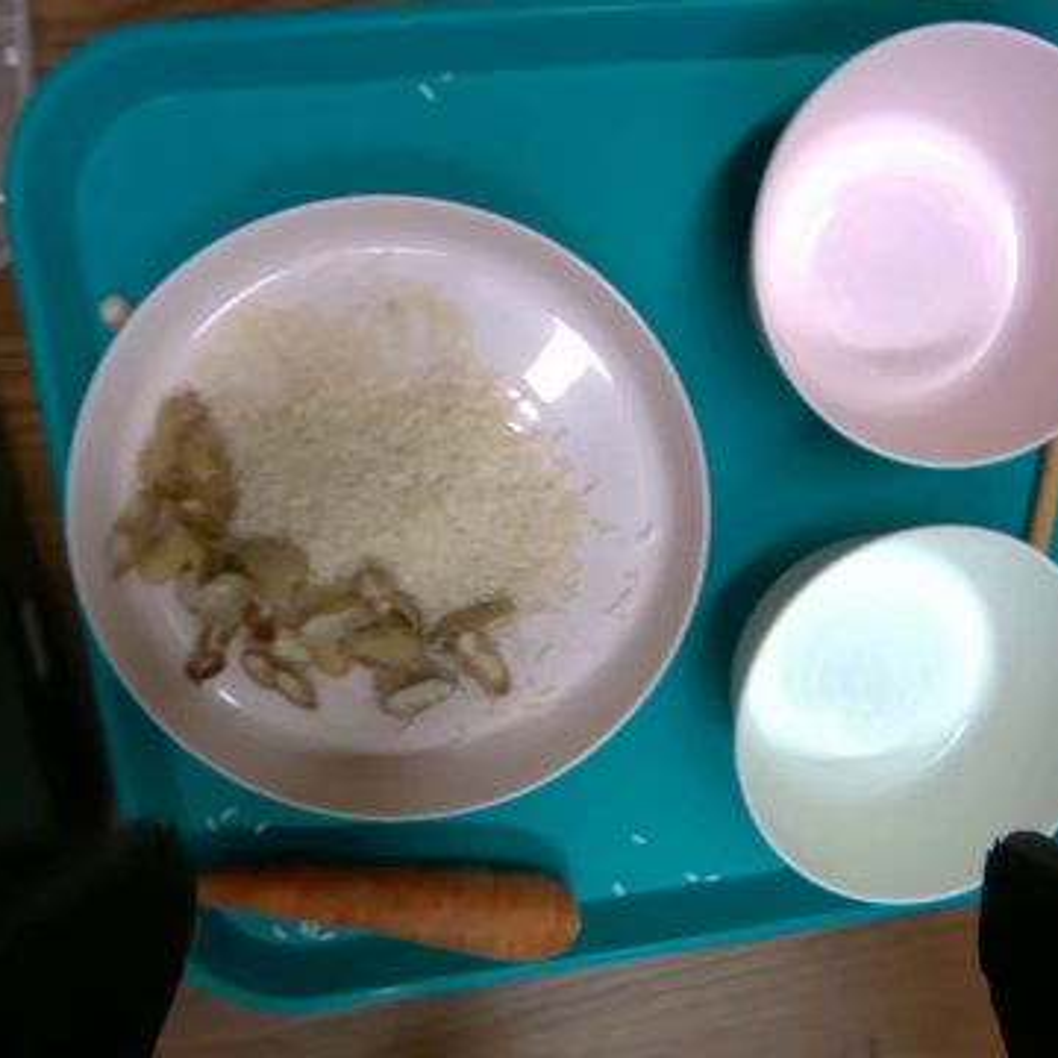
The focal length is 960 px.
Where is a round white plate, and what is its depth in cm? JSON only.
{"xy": [357, 765], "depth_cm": 30.8}
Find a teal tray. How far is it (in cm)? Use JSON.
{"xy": [598, 127], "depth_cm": 29.0}
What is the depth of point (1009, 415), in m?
0.292
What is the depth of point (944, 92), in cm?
27.6
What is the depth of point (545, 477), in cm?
30.0
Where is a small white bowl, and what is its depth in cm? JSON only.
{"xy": [924, 662], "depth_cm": 33.1}
